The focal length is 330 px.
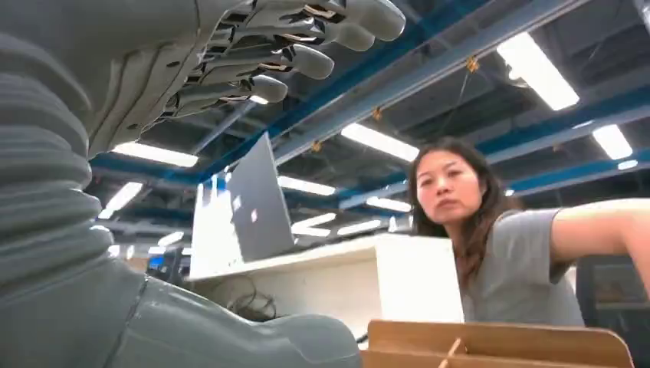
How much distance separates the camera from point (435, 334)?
0.254 meters

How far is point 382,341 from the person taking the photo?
283 millimetres

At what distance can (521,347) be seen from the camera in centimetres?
21.0

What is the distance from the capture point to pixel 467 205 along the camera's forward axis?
69.9 cm

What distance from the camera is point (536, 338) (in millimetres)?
204

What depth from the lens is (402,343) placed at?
271 mm

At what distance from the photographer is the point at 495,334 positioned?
0.224m

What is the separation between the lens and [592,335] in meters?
0.187
